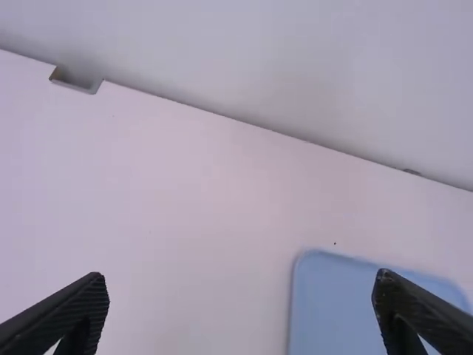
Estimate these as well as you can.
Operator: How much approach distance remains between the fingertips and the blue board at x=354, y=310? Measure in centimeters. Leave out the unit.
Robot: 18.8
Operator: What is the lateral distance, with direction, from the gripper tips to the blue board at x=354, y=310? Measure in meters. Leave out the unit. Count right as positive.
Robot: 0.147
